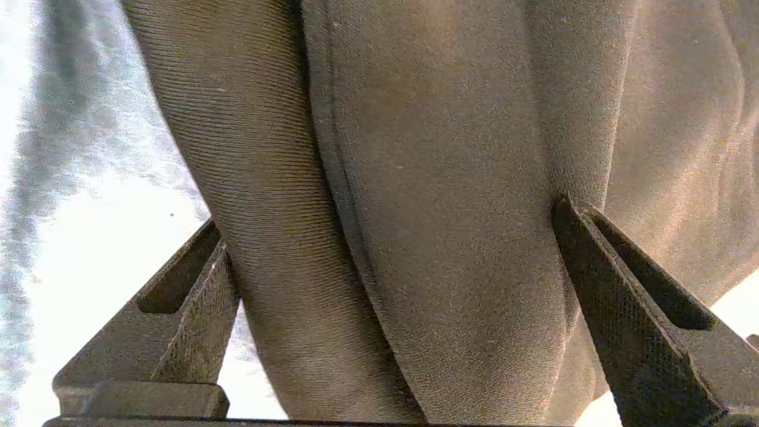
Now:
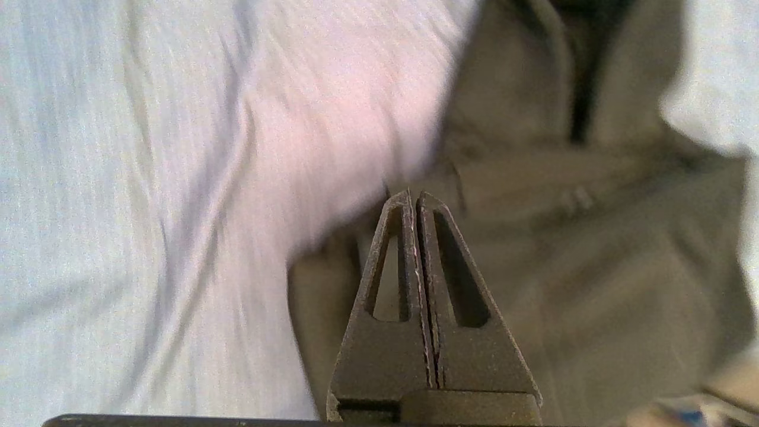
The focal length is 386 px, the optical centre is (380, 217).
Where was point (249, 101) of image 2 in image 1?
out of view
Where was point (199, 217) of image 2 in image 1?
out of view
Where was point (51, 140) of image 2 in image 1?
out of view
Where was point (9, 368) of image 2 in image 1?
out of view
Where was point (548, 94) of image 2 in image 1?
out of view
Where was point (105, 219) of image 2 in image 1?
out of view
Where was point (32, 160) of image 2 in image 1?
out of view
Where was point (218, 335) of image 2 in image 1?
out of view
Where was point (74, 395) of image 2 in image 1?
out of view
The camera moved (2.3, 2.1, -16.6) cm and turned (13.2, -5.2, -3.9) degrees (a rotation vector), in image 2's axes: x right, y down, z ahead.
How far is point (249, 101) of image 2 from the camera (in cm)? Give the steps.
In image 1: out of view, so can't triangulate
Depth by eye: about 27.5 cm
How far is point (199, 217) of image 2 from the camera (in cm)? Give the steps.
In image 1: out of view, so can't triangulate
Depth by eye: about 26.6 cm
